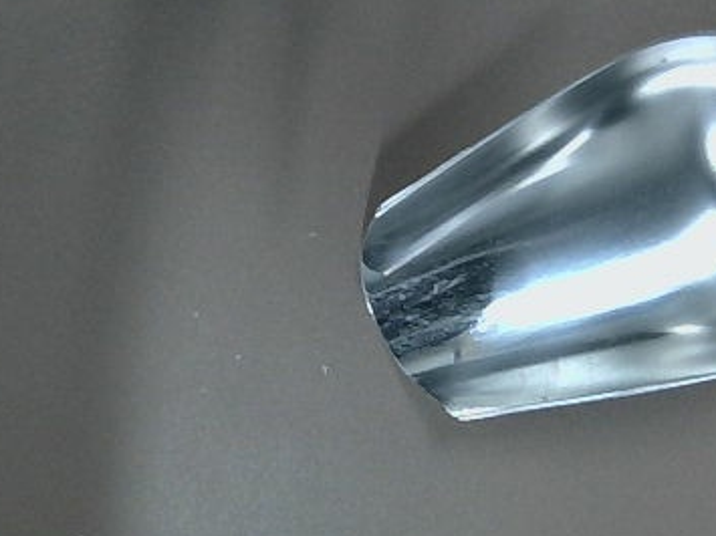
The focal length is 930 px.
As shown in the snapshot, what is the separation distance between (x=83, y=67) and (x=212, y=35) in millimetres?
38

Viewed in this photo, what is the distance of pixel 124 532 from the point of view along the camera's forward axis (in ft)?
0.962

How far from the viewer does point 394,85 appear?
0.281 metres

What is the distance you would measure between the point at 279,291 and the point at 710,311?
0.128 meters

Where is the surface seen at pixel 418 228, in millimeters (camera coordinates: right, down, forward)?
(18, -12, 280)

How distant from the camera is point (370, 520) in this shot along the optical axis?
0.978ft

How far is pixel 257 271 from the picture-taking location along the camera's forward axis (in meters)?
0.285

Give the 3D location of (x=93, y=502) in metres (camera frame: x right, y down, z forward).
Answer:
(-0.081, 0.073, 0.291)

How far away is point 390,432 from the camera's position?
0.295m

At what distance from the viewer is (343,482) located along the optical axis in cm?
29.6

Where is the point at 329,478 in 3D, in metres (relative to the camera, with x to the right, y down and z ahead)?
(-0.009, 0.067, 0.296)

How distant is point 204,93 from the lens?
277mm

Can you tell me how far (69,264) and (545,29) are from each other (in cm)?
16.0

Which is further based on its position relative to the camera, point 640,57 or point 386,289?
point 386,289

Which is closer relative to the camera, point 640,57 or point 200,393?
point 640,57

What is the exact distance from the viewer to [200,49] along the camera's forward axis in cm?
27.6

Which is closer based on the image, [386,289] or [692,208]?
[692,208]

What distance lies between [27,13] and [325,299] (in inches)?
4.71

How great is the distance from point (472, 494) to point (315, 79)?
14.0cm

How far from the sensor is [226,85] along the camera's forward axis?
0.910ft

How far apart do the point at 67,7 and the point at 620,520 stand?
0.770 feet
